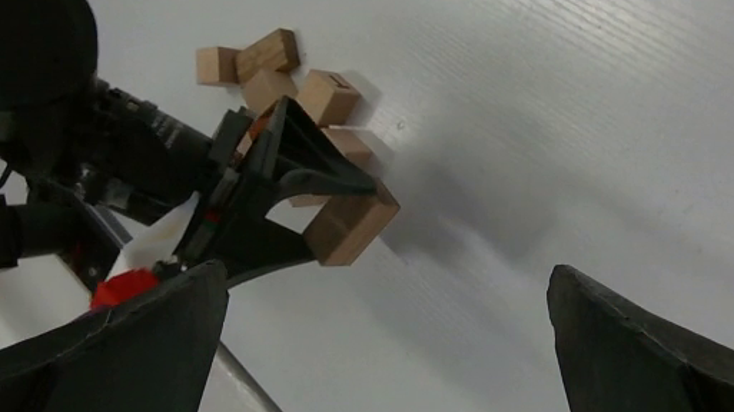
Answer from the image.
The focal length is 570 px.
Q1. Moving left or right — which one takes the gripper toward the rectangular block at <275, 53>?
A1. left

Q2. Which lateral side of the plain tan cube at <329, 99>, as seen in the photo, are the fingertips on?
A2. right

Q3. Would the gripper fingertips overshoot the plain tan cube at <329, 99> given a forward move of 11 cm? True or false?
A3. false

